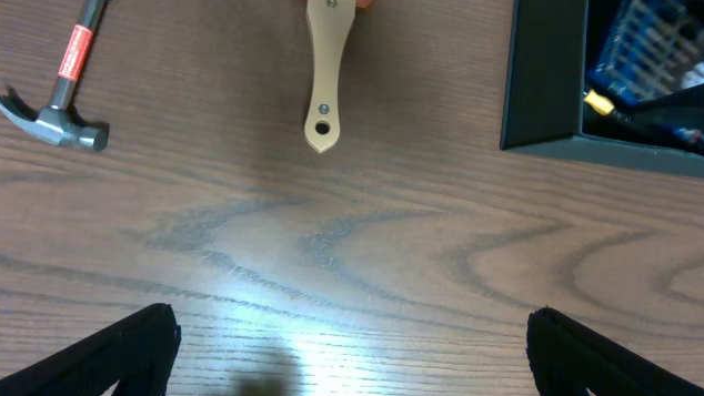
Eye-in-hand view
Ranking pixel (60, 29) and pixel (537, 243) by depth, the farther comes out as pixel (537, 243).
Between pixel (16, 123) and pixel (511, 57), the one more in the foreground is pixel (16, 123).
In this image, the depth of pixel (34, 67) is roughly 23.8 centimeters.
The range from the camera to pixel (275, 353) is 26.3 centimeters.
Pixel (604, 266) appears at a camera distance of 30.4 centimeters.
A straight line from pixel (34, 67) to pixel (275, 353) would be 25.4 centimeters long.
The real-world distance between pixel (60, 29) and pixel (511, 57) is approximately 32.6 centimeters.
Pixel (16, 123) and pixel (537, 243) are 38.1 centimeters apart.
